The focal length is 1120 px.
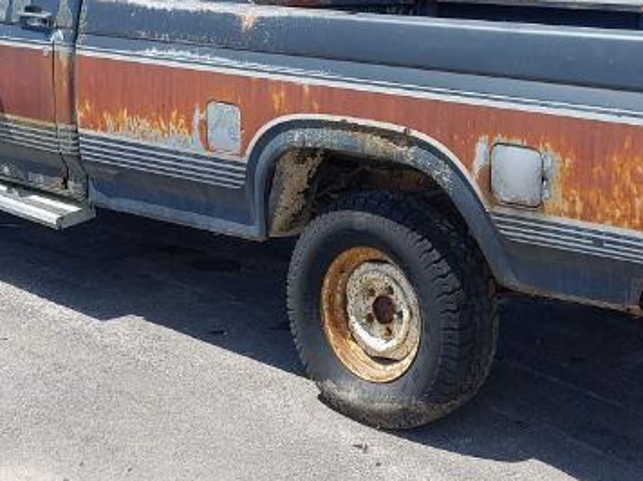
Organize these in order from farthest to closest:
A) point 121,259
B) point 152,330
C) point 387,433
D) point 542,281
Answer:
point 121,259, point 152,330, point 387,433, point 542,281

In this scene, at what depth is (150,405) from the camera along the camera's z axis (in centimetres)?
448

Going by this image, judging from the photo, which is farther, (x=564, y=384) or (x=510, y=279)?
(x=564, y=384)

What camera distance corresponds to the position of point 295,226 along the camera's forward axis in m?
4.45

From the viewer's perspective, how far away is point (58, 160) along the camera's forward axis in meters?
5.25

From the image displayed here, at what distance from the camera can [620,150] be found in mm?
3228

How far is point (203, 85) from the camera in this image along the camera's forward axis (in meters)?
4.42

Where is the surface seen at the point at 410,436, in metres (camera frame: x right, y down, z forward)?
(0.34, 0.72, 4.22)

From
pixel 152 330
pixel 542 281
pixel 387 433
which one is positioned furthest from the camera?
pixel 152 330

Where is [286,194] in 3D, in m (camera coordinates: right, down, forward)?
(-0.13, -0.18, 4.32)

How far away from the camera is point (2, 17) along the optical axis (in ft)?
17.3

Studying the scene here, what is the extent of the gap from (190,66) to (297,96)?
59 cm

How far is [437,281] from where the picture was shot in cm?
385

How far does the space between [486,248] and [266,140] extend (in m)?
1.02

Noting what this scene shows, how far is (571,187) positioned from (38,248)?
4.04m

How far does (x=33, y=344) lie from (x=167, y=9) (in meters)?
1.63

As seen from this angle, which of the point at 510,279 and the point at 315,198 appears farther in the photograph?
the point at 315,198

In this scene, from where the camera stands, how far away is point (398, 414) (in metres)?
4.13

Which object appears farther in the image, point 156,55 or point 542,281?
point 156,55

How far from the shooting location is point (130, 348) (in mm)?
5086

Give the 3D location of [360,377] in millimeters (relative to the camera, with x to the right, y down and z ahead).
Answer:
(152, 509, 4291)

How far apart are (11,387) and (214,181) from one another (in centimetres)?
114

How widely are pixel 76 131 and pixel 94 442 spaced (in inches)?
59.2
